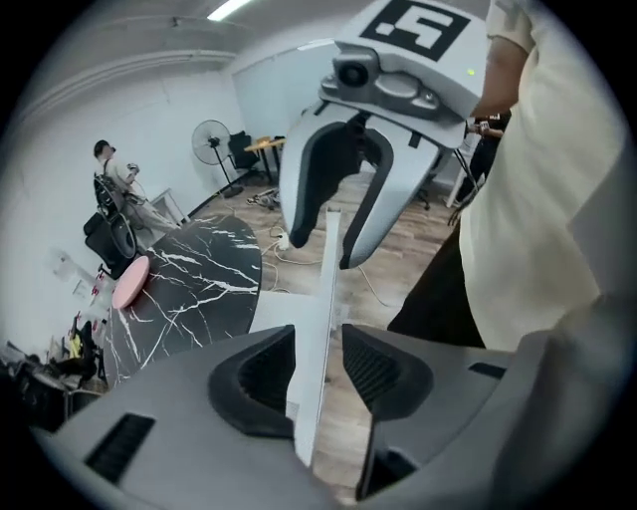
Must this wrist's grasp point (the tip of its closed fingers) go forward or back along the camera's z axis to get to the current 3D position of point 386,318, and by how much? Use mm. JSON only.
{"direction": "forward", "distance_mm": 762}

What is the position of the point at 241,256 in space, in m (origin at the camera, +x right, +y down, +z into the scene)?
(-0.219, 0.009, 0.396)

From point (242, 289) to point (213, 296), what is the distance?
82 millimetres

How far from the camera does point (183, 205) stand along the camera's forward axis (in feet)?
6.700

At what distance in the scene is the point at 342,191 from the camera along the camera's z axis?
2.039m

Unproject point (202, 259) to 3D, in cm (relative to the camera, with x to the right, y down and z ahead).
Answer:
(-36.7, 1.9, 40.4)

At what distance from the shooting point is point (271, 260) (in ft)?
4.316

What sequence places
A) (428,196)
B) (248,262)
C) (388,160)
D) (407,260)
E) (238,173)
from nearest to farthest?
(388,160), (248,262), (407,260), (428,196), (238,173)

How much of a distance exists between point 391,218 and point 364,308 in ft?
3.125

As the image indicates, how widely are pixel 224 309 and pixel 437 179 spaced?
10.299 ft

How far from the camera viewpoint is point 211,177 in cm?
236.6

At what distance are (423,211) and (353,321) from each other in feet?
5.051

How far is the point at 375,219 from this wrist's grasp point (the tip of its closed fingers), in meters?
0.084

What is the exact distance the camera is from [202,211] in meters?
2.260

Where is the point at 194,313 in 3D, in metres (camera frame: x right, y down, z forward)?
(-0.301, 0.145, 0.288)

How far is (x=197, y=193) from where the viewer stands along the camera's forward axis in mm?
2221

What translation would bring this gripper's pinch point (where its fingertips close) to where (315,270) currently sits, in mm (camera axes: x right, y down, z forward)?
(-42, 85, 1097)

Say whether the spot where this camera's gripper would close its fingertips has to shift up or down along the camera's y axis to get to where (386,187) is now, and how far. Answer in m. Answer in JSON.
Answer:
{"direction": "up", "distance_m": 0.099}

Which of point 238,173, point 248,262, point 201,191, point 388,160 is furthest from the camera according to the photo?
point 238,173

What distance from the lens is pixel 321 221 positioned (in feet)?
5.295

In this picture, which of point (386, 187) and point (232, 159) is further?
point (232, 159)

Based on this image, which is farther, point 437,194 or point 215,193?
point 215,193

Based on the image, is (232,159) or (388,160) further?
(232,159)

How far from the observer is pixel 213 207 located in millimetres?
2285

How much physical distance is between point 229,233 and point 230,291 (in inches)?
9.43

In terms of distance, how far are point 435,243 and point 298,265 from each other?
4.263 feet

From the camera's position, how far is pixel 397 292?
97.7cm
